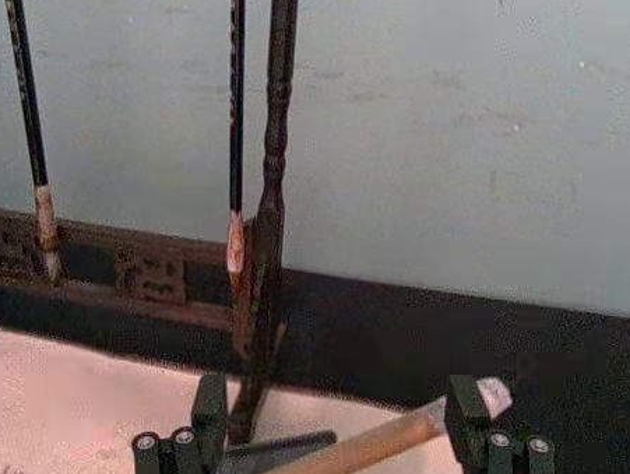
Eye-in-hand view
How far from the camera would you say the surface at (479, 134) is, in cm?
Approximately 43 centimeters.
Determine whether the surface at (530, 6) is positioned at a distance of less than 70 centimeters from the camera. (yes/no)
yes
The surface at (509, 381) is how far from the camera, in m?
Estimated at 0.40 meters.
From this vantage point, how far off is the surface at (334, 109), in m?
0.44 meters from the camera.
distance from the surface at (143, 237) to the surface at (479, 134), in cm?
It comes to 26 centimeters.
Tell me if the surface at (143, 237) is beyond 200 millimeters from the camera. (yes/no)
yes
